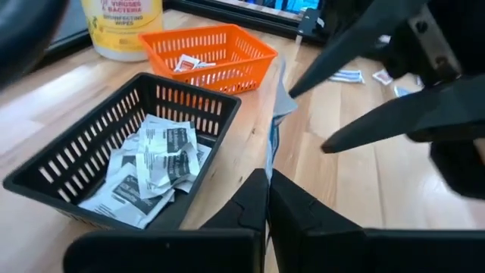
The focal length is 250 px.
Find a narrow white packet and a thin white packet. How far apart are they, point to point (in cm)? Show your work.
Narrow white packet: at (377, 76), depth ≈ 45.6 cm
Thin white packet: at (117, 202), depth ≈ 19.4 cm
Difference across the image ≈ 38.9 cm
Depth difference = 45.6 − 19.4 = 26.2 cm
Straight-line distance = √(difference across the image² + depth difference²) = √(38.9² + 26.2²) = 46.9 cm
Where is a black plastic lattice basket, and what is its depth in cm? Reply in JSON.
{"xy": [59, 177], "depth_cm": 18.4}
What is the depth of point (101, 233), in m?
0.04
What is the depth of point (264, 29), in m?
0.54
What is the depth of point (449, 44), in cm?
12.0
